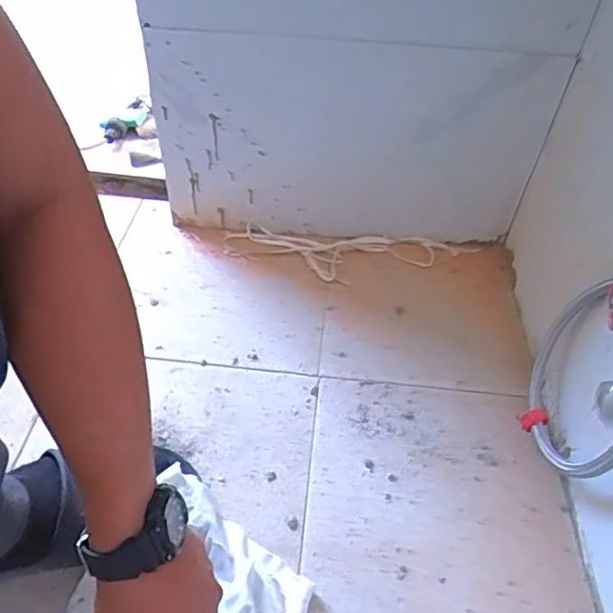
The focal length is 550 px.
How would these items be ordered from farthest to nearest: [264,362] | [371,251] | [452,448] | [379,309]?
[371,251] → [379,309] → [264,362] → [452,448]

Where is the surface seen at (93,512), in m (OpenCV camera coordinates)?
(-0.140, 0.136, 0.362)

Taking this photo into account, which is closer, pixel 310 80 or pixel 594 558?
pixel 594 558

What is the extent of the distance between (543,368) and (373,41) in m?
0.408

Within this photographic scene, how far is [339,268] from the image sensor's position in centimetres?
79.1

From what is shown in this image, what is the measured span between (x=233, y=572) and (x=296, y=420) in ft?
0.564

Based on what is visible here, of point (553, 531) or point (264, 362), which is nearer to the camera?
point (553, 531)

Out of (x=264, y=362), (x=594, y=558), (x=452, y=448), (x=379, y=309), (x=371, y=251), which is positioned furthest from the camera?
(x=371, y=251)

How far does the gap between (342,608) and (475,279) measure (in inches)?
18.82

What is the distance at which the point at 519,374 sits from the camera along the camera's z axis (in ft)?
2.206

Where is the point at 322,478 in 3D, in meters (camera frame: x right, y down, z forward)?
(0.016, 0.178, 0.568)

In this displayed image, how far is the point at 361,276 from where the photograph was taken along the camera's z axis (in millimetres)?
782

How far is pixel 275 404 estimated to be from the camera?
2.063 feet

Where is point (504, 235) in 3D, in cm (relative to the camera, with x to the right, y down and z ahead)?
(31.1, -11.1, 86.2)

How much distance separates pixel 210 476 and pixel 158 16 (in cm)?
51.4

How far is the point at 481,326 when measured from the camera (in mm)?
744

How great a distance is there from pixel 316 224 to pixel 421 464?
15.40 inches

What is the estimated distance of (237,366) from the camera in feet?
2.180

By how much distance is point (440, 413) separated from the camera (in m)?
0.631

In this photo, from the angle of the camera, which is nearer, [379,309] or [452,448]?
[452,448]

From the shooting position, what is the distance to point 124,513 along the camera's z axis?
362 mm

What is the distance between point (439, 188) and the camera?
78.8 centimetres

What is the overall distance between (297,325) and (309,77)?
30.2 cm
